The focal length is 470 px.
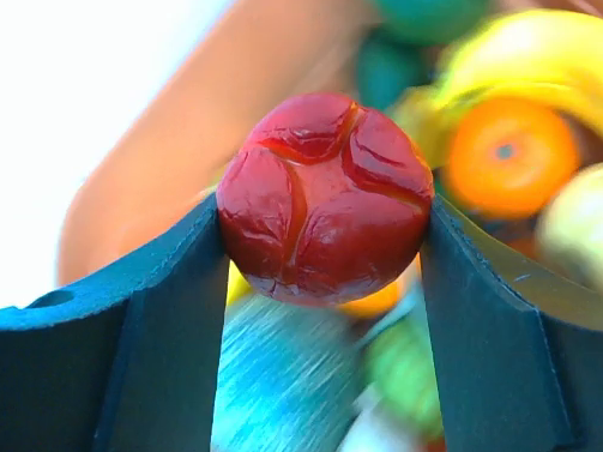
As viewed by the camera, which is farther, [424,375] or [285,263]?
[424,375]

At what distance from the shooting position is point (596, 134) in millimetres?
245

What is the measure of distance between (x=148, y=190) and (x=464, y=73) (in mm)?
222

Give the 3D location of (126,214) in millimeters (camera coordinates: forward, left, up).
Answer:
(340, 124, 9)

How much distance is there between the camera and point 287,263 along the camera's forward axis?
0.403ft

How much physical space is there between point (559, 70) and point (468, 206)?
0.09 m

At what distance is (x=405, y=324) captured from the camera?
11.47 inches

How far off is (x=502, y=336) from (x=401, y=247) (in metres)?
0.05

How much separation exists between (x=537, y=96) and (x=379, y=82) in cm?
10.0

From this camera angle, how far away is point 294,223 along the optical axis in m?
0.12

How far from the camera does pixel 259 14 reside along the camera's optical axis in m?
0.27

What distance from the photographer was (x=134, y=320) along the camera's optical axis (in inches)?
3.00

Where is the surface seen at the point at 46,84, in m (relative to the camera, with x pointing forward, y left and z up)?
(0.339, 0.183, 0.102)

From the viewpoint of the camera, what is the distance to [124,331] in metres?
0.07

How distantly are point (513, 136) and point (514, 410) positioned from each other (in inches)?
8.41

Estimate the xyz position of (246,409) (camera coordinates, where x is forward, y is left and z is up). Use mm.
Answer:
(279, 32, -107)

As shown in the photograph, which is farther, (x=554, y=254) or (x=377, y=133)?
(x=554, y=254)

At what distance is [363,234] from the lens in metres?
0.12

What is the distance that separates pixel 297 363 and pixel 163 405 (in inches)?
8.16

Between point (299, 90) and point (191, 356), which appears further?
point (299, 90)

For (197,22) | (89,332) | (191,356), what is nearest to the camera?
(89,332)

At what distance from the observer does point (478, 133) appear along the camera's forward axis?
0.857 feet

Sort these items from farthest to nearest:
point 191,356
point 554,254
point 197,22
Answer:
1. point 197,22
2. point 554,254
3. point 191,356
